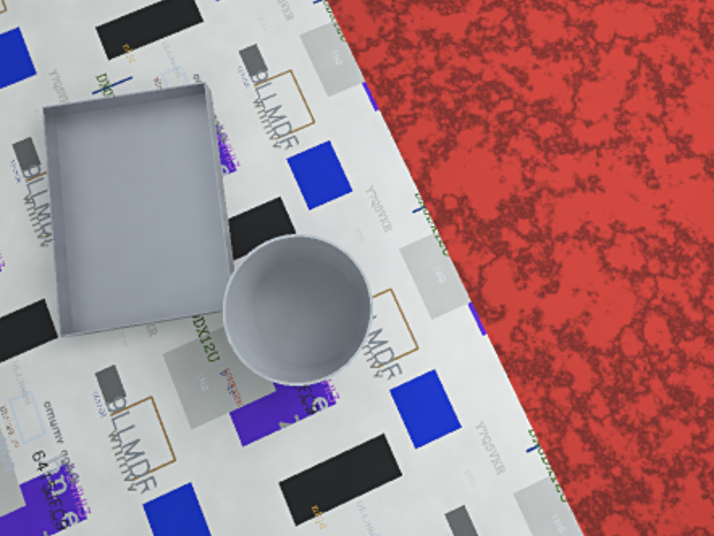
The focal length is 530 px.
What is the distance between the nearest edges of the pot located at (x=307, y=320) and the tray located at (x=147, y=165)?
approximately 9 millimetres
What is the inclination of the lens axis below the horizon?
approximately 84°
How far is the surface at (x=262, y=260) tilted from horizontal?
approximately 85°
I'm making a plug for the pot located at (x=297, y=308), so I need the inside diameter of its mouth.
approximately 136 millimetres
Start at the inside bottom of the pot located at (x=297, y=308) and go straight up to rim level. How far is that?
approximately 91 millimetres
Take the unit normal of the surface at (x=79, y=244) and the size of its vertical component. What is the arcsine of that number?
approximately 90°
